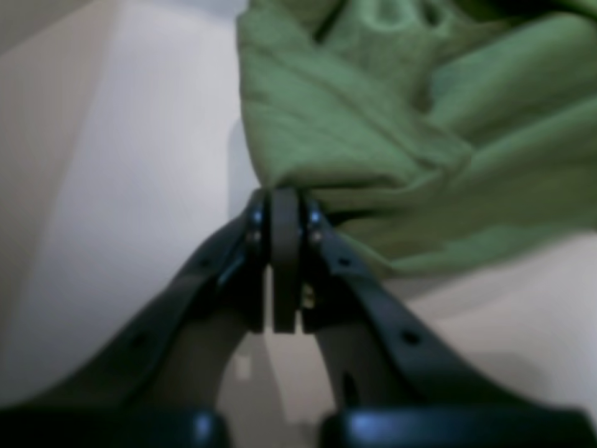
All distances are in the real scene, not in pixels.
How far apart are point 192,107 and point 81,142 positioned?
0.10m

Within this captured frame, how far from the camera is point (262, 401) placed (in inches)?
9.24

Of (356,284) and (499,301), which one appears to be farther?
(499,301)

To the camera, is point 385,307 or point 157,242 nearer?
point 385,307

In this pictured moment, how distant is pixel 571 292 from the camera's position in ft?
0.70

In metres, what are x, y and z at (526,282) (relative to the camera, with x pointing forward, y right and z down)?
(0.217, 0.141, 0.037)

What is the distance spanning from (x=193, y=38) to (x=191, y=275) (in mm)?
246

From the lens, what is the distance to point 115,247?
10.07 inches

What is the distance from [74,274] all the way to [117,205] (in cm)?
6.6

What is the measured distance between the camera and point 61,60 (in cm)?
27.2

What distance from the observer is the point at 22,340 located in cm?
26.0

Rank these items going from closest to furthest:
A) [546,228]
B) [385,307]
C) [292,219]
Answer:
[385,307], [292,219], [546,228]

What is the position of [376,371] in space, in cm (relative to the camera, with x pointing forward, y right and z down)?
(6.3, 1.4, 2.7)

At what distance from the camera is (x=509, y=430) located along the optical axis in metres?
0.04

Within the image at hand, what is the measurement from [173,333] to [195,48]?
0.850 ft

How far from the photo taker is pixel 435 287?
0.23m

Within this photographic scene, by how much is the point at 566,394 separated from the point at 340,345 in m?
0.21

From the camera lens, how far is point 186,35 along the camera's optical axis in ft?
0.86

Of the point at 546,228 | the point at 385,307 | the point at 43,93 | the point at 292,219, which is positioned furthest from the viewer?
the point at 43,93

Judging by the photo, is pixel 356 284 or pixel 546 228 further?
pixel 546 228

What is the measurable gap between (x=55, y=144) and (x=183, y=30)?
0.458ft

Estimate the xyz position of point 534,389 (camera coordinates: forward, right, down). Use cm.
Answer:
(21.1, 14.3, 10.1)

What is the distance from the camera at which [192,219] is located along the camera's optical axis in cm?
25.1
